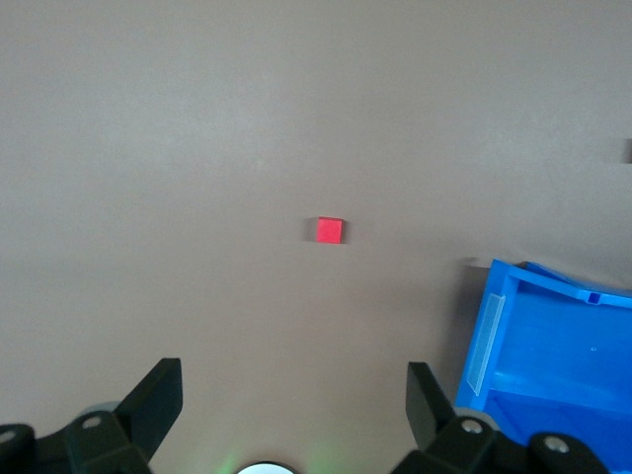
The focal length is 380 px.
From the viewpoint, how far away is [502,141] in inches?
21.86

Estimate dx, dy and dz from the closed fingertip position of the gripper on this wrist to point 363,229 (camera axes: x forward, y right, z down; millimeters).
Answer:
(423, 79, -80)

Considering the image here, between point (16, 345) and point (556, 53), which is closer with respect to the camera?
point (556, 53)

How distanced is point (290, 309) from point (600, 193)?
49.9cm

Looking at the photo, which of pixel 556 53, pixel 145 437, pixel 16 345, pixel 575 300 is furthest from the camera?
pixel 16 345

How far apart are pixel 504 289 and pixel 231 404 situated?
47.3cm

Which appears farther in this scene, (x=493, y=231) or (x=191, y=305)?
(x=191, y=305)

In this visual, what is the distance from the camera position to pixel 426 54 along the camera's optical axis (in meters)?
0.537

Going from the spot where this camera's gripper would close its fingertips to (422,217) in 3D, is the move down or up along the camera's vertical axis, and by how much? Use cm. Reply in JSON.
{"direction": "up", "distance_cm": 9.8}

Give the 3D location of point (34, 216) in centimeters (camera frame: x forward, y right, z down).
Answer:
(60.1, -45.1, -3.9)

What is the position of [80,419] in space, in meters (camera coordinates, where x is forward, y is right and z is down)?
(0.108, -0.068, 0.051)

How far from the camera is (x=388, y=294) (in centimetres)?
60.4

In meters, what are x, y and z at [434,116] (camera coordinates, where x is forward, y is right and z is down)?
(0.553, 0.168, -0.181)

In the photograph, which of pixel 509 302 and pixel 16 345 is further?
pixel 16 345

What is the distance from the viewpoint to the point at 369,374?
62.9 cm

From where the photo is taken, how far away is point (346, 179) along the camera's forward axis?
0.575 m

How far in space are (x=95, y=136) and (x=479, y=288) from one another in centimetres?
63.5

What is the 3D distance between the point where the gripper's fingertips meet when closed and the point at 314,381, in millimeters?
500

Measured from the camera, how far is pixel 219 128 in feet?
1.859

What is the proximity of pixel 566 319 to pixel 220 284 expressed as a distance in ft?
1.816

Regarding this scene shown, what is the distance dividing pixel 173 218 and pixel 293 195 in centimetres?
19.2

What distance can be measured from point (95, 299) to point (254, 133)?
1.235 ft

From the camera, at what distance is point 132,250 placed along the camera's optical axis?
60.5 centimetres

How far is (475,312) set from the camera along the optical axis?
605mm

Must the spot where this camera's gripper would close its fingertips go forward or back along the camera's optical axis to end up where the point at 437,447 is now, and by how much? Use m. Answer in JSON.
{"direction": "back", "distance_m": 0.068}

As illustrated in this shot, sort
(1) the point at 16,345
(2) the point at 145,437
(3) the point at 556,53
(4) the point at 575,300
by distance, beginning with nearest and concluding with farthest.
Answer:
(2) the point at 145,437
(3) the point at 556,53
(4) the point at 575,300
(1) the point at 16,345

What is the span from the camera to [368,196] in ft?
1.895
